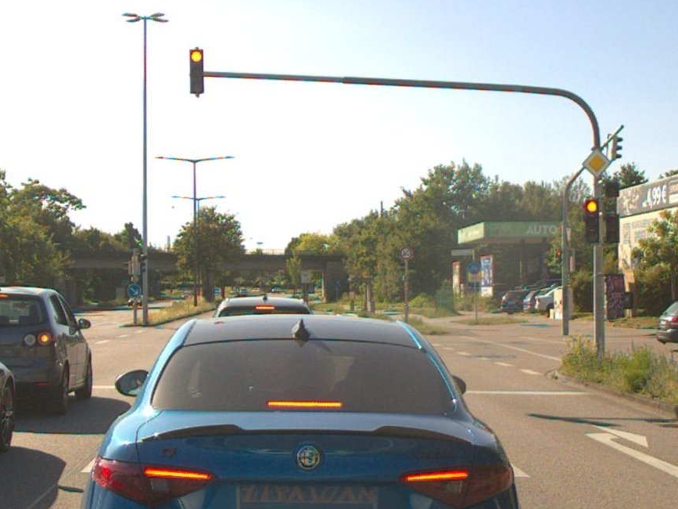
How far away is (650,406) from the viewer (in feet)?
61.2

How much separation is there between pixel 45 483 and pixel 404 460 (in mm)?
6257

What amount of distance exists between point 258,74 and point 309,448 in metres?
20.7

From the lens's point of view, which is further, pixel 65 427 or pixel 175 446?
pixel 65 427

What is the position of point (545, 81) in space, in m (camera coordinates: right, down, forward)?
(4.05, -3.23, 25.06)

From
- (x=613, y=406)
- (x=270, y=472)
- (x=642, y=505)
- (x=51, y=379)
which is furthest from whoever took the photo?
(x=613, y=406)

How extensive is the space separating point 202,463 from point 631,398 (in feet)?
52.0

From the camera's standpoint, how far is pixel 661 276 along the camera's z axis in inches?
2173

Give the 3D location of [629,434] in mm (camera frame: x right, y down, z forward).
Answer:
(3415, 2007, 14879)

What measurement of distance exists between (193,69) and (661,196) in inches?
1701

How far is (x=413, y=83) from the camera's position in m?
24.9

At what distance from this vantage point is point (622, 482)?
10784 millimetres

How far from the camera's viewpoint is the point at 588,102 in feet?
82.1

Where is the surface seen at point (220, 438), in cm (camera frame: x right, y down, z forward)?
(-43, 63, 456)

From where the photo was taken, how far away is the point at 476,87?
25016mm

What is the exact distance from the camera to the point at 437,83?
2493 centimetres

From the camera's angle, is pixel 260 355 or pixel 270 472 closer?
pixel 270 472

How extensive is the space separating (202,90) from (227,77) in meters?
0.62

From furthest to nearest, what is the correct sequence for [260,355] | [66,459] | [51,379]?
[51,379] → [66,459] → [260,355]

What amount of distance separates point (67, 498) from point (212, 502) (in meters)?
5.30

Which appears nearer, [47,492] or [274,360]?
[274,360]

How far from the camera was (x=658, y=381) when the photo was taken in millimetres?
19096

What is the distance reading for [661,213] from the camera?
54.4 m
